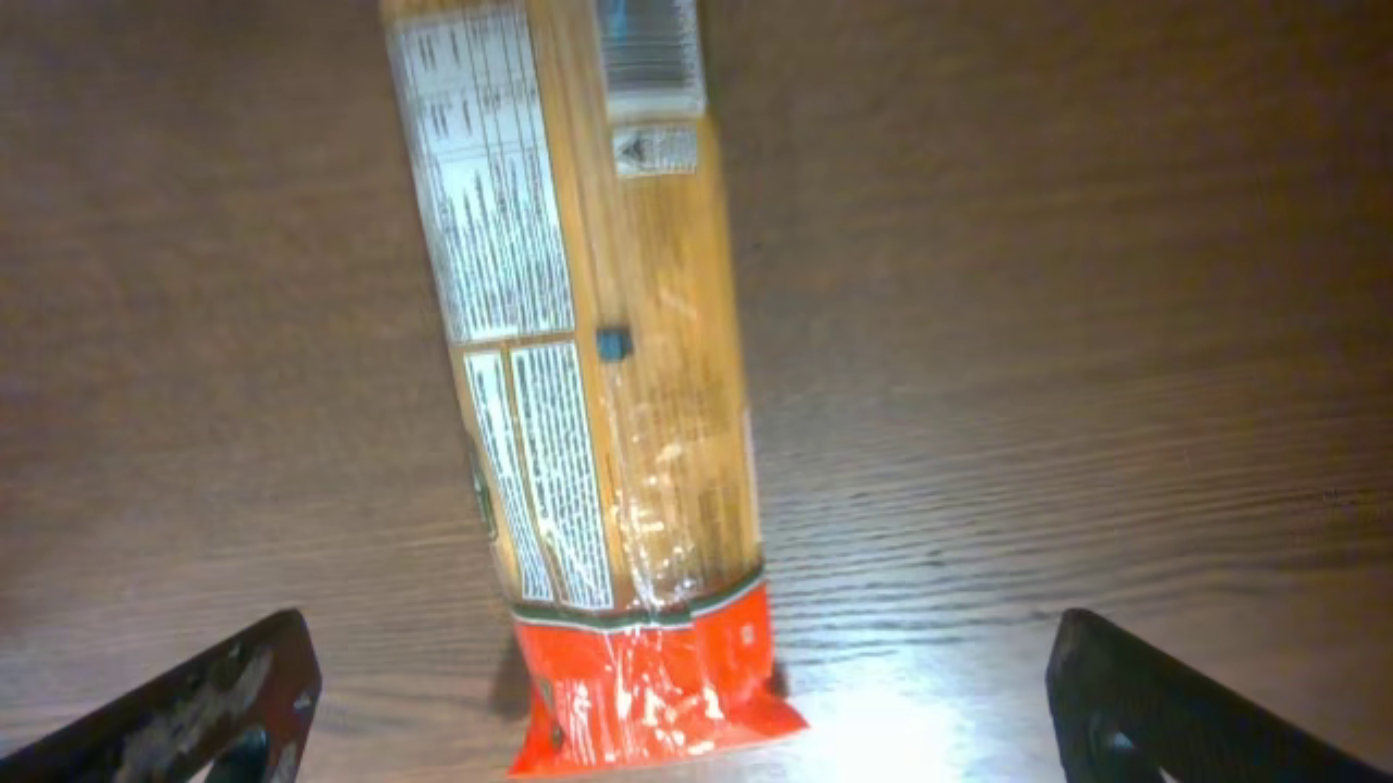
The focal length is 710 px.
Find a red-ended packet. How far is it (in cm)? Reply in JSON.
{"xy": [549, 85], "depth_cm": 18.0}
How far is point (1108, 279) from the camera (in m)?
0.227
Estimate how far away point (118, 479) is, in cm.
22.5
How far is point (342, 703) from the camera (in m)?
0.241
